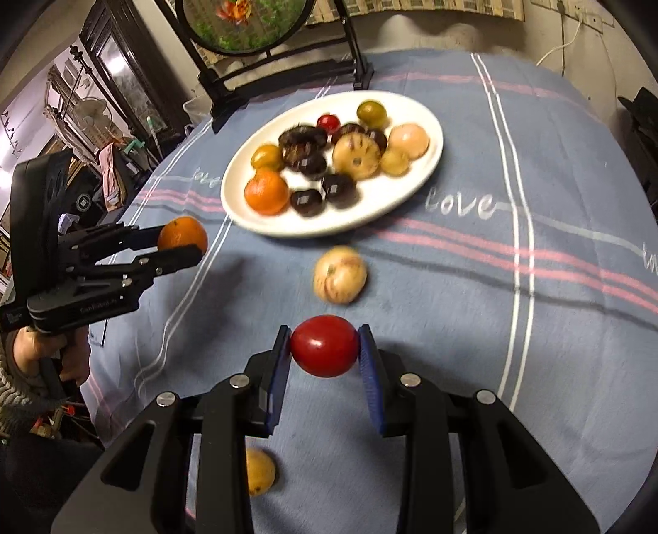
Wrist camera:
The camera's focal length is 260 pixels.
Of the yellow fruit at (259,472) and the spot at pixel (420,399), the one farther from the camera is the yellow fruit at (259,472).
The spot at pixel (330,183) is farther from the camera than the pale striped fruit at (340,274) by 1.6 inches.
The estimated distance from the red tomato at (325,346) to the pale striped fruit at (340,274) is 3.0 inches.
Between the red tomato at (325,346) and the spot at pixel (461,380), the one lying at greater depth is the spot at pixel (461,380).
